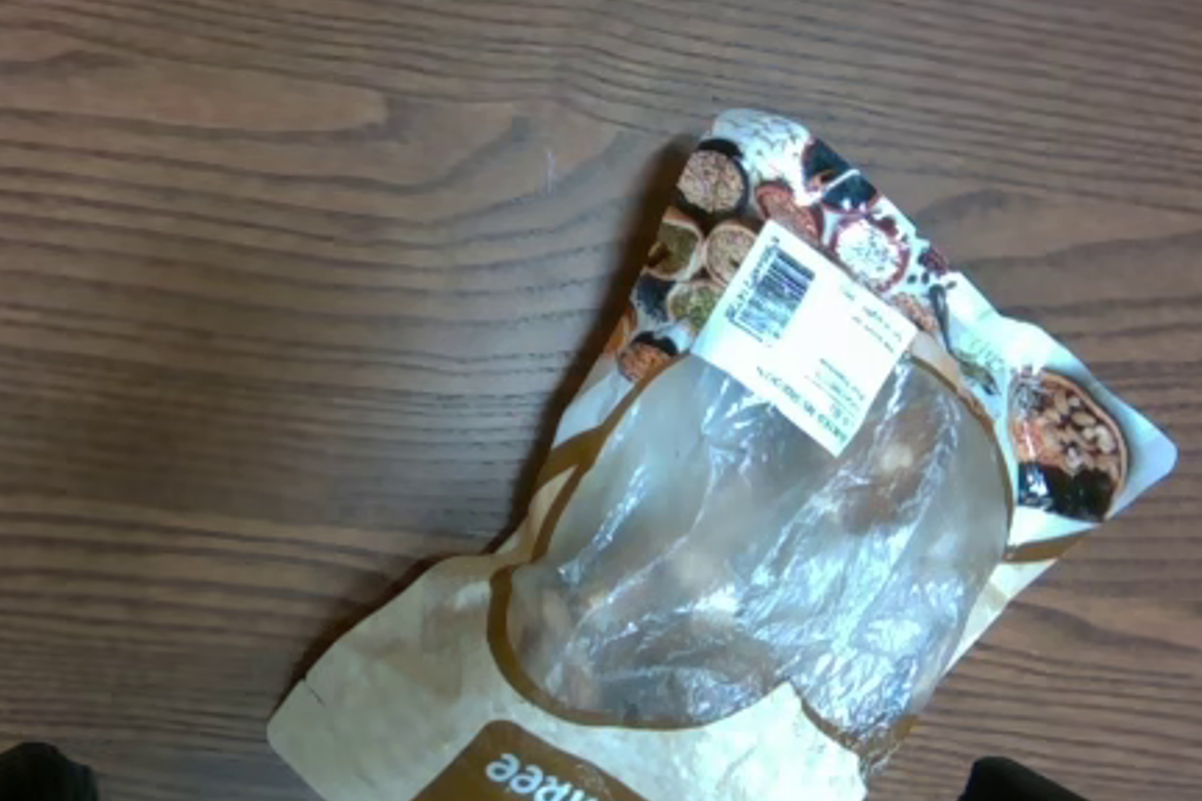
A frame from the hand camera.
<question>In this photo, which way must the bag @ column 602, row 724 travel vertically to reach the white label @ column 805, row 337: up or down?</question>
<answer>up</answer>
<question>Which way along the image's horizontal axis does the white label need to go to meet the bag @ column 602, row 724? Reply with left or right.</question>
<answer>left</answer>
<question>is the white label less than 20 mm across
(Y/N)</question>
<answer>N</answer>
